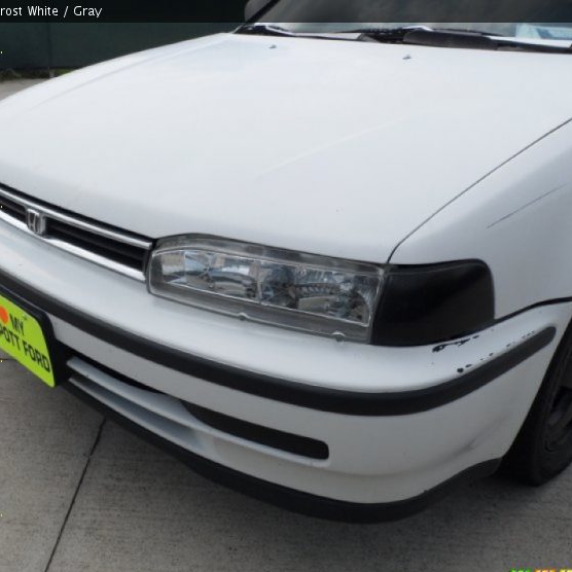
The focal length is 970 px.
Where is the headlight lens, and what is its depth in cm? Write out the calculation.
Location: (267, 284)
Opposite edges: (150, 263), (374, 305)
Span in pixels = sqrt((374 - 150)**2 + (305 - 263)**2) = 228 px
Real span ~ 41.8 cm
Depth = focal length * real span / span in pixels = 970 * 41.8 / 228 = 177.8 cm
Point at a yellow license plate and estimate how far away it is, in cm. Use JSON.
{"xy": [12, 330], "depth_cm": 219.2}
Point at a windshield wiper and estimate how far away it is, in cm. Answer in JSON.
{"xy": [464, 40], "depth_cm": 235.5}
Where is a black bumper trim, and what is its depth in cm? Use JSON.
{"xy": [257, 379], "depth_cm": 173.6}
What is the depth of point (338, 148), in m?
1.898
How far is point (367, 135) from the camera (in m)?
1.926
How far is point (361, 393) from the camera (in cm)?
168.7
